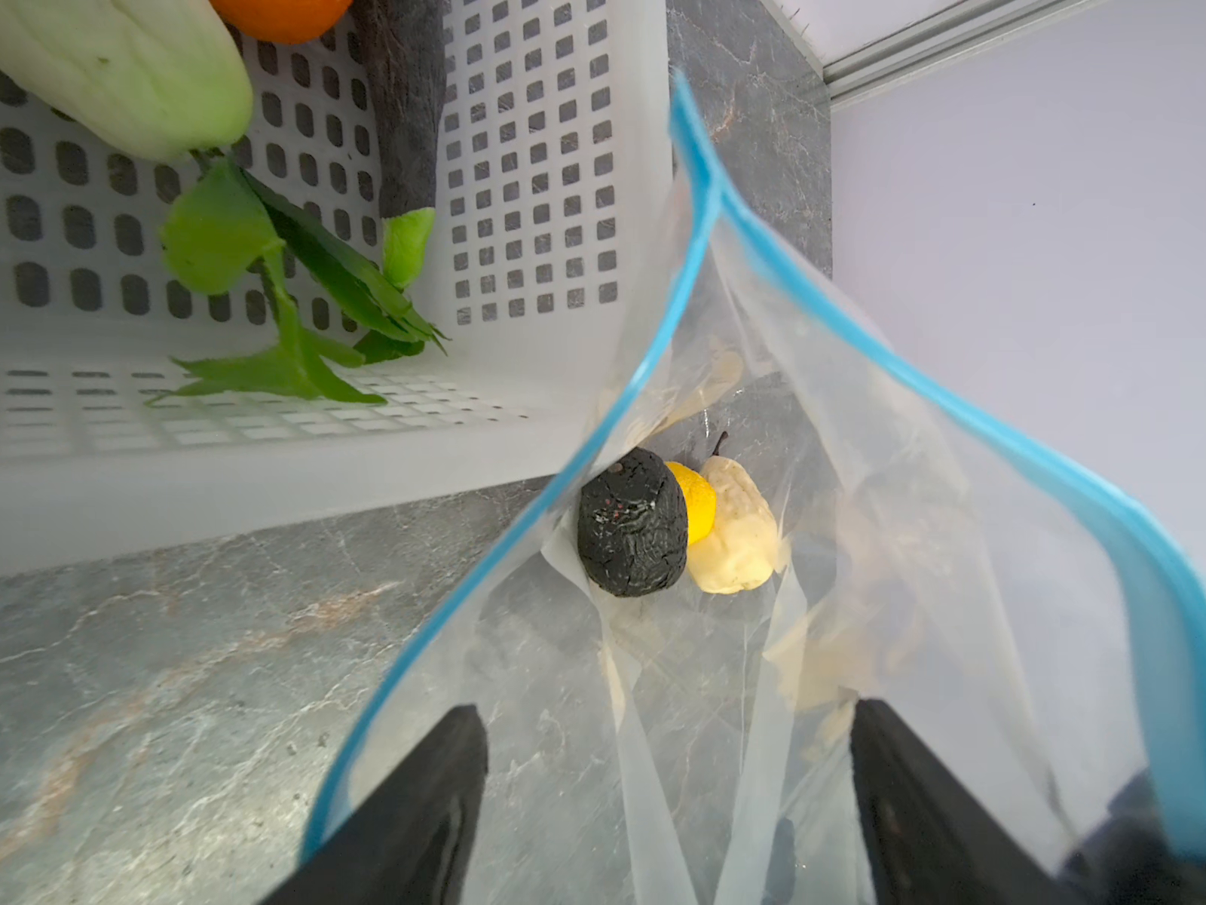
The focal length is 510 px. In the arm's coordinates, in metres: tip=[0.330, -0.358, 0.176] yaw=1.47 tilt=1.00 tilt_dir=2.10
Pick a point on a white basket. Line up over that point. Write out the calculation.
White basket: at (64, 473)
Where the gripper would land: (324, 604)
Gap right in the image ≈ -0.070 m
Gap up in the image ≈ 0.047 m
Image right, in the arm's axes = (cos(yaw), sin(yaw)) = (cos(1.47), sin(1.47)) = (0.101, 0.995)
Image up, in the arm's axes = (-sin(yaw), cos(yaw)) = (-0.995, 0.101)
Move = gap right × image right + gap up × image up = -0.070 × (0.101, 0.995) + 0.047 × (-0.995, 0.101) = (-0.054, -0.065) m
New position = tip + move = (0.330, -0.358) + (-0.054, -0.065) = (0.276, -0.423) m
Distance to move = √((-0.054)² + (-0.065)²) = 0.085 m
Lined up before the move (within 0.02 m)? 0.085 ≥ 0.02, so no
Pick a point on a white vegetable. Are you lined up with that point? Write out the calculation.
White vegetable: at (134, 67)
Where the gripper would land: (324, 604)
Gap right in the image ≈ -0.060 m
Gap up in the image ≈ 0.136 m
Image right, in the arm's axes = (cos(yaw), sin(yaw)) = (cos(1.47), sin(1.47)) = (0.101, 0.995)
Image up, in the arm's axes = (-sin(yaw), cos(yaw)) = (-0.995, 0.101)
Move = gap right × image right + gap up × image up = -0.060 × (0.101, 0.995) + 0.136 × (-0.995, 0.101) = (-0.141, -0.046) m
New position = tip + move = (0.330, -0.358) + (-0.141, -0.046) = (0.189, -0.404) m
Distance to move = √((-0.141)² + (-0.046)²) = 0.148 m
Lined up (within 0.02 m)? 0.148 ≥ 0.02, so no
